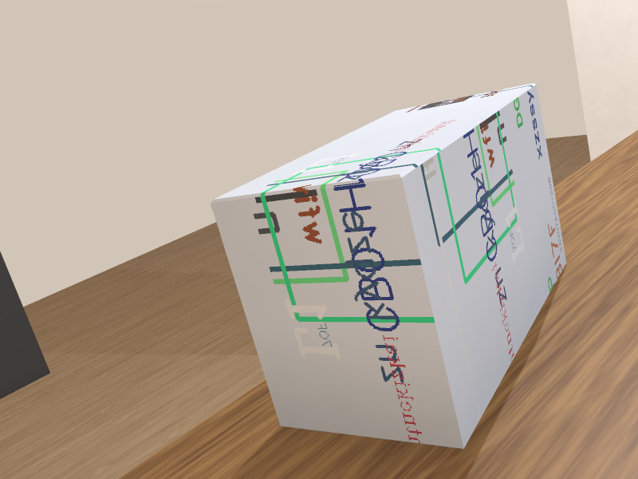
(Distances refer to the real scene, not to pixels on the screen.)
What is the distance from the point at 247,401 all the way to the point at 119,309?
3641 millimetres

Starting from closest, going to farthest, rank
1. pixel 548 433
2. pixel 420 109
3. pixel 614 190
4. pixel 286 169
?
pixel 548 433 → pixel 286 169 → pixel 420 109 → pixel 614 190

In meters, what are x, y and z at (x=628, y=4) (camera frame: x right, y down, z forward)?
(0.766, -0.581, 1.608)

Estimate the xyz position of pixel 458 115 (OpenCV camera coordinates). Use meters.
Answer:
(0.048, -0.042, 0.222)

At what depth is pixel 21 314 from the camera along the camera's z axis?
2.909 meters

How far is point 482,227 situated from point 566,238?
12.6 centimetres

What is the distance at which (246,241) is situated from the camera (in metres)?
0.187

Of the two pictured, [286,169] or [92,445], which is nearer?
[286,169]

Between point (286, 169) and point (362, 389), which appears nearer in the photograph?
point (362, 389)

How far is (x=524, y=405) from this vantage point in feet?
0.611

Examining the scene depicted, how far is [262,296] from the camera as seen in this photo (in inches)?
7.53

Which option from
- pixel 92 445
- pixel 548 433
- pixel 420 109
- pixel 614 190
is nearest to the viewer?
pixel 548 433

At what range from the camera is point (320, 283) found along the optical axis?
7.00 inches

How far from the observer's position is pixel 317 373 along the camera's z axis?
0.191 meters

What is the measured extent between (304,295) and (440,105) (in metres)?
0.117

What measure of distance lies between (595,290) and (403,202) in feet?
0.409

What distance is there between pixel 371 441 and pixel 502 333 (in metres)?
0.053

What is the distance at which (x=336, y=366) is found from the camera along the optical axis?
186mm

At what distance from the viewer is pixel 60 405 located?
262.0cm

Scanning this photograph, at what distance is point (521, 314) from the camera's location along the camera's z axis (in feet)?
0.720

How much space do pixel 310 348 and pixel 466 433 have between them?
1.93 inches

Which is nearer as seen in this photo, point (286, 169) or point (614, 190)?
point (286, 169)

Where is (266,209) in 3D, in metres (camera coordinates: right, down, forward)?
(-0.014, -0.008, 0.178)
